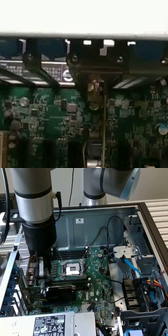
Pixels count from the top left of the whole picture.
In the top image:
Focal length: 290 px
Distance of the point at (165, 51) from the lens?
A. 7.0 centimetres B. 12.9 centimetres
B
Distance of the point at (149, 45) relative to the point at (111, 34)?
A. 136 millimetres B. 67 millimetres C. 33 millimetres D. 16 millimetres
C
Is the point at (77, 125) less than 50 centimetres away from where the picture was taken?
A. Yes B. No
A
